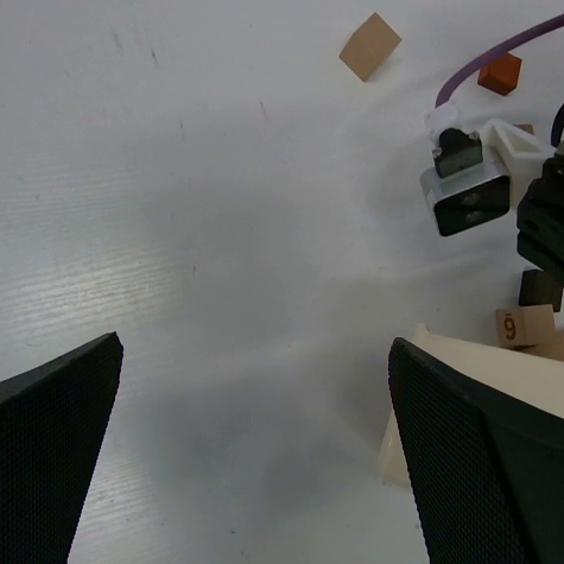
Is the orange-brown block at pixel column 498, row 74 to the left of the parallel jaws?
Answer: nope
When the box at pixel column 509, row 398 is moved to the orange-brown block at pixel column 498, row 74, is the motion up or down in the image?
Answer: up
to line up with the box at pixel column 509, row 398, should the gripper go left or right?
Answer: right
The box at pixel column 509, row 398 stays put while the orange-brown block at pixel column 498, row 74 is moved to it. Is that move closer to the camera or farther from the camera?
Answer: closer
